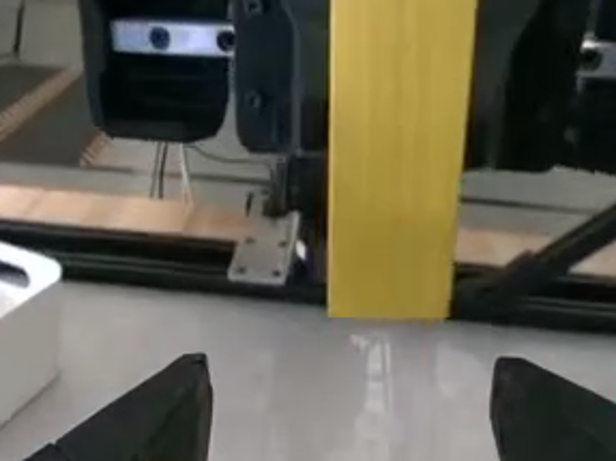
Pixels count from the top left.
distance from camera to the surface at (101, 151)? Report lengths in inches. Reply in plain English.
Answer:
The distance between the lens and the surface at (101, 151) is 122.8 in.
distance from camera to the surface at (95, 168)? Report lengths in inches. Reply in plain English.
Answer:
The distance between the lens and the surface at (95, 168) is 116.2 in.
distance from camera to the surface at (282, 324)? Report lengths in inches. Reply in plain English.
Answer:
The distance between the lens and the surface at (282, 324) is 21.9 in.
